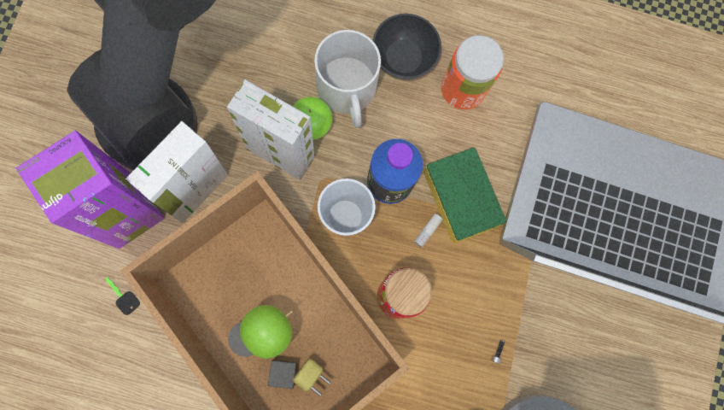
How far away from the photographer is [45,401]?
0.845 metres

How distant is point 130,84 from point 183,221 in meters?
0.224

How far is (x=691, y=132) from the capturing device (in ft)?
3.140

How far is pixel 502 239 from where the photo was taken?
88.8 centimetres

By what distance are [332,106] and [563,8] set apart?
0.389 meters

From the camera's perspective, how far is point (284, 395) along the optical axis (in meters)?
0.855

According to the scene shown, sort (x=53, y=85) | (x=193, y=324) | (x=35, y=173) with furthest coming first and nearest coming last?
(x=53, y=85)
(x=193, y=324)
(x=35, y=173)

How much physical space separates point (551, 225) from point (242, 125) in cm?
44.5

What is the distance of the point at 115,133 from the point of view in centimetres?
78.8

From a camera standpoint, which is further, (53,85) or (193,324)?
(53,85)

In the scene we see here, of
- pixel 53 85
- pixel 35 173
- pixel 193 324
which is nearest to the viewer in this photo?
pixel 35 173

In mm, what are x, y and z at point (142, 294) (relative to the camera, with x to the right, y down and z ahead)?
(-258, 105, 757)

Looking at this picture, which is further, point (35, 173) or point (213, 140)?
point (213, 140)

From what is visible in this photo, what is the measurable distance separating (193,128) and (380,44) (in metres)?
0.295

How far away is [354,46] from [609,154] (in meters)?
0.396

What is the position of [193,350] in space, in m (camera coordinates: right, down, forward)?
(-0.204, 0.176, 0.782)

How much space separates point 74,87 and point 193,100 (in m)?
0.175

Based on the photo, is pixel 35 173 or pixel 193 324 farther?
pixel 193 324

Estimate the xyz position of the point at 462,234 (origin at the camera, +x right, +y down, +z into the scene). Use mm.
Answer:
(135, 40, 871)

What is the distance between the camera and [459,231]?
0.871 m

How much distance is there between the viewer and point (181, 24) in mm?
660

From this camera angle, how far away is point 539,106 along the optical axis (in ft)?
3.085

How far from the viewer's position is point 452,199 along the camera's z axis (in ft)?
2.885
